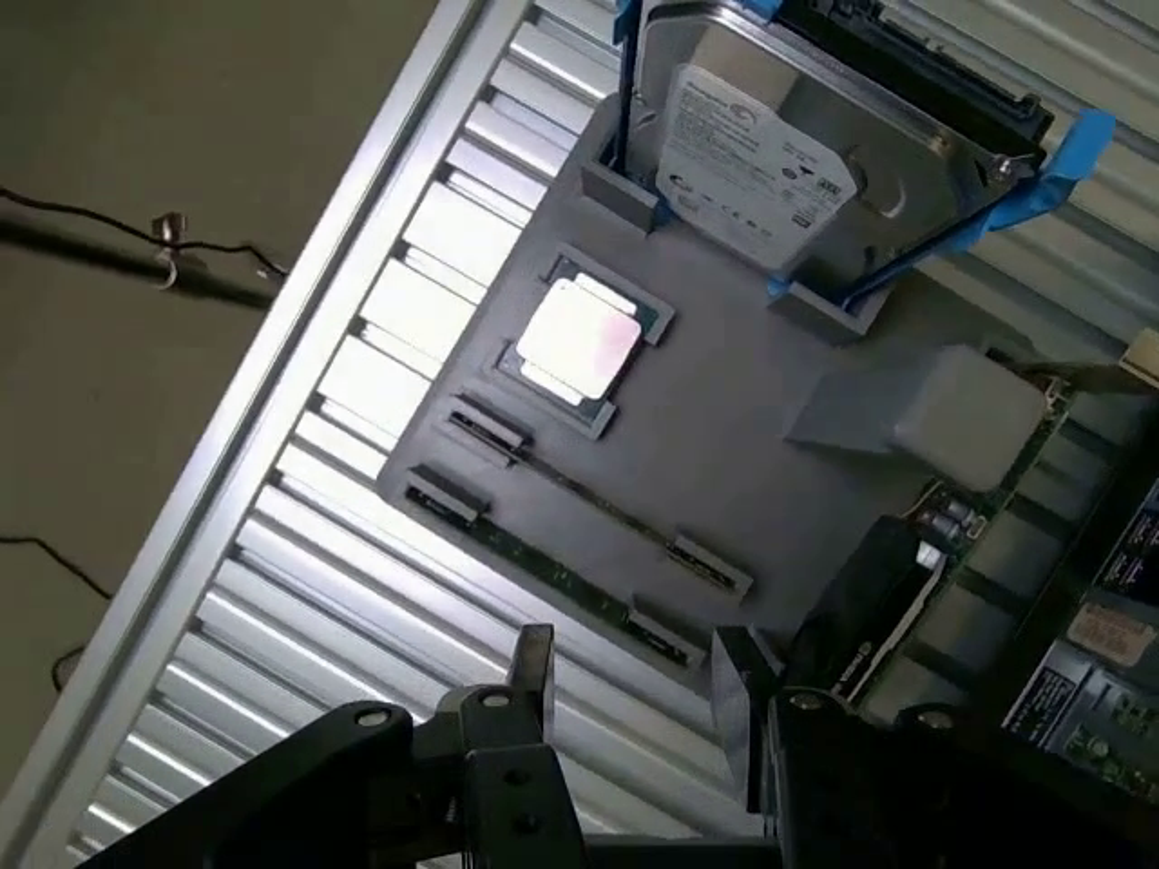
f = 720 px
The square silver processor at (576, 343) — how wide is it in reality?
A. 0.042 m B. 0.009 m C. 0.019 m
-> A. 0.042 m
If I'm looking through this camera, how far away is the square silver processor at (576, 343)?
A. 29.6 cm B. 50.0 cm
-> A. 29.6 cm
